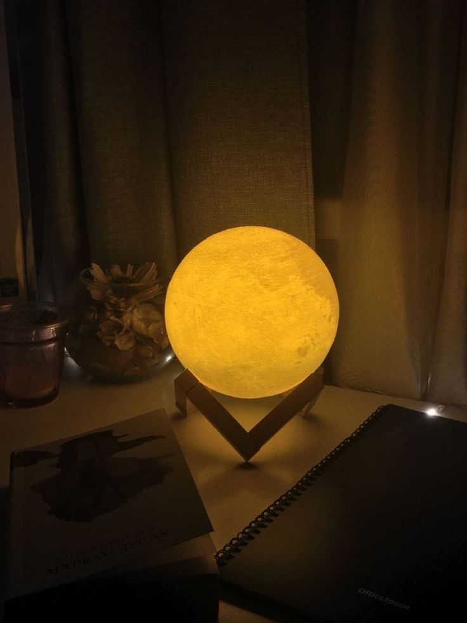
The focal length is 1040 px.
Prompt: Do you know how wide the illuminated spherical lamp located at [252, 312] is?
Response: 14.4cm

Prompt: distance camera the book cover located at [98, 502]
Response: 75.5cm

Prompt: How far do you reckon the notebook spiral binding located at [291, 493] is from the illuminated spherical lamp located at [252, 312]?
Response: 15.0cm

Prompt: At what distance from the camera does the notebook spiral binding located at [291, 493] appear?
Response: 82.4cm

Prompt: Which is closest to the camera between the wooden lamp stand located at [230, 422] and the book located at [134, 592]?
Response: The book

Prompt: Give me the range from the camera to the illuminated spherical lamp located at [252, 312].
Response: 85.6cm

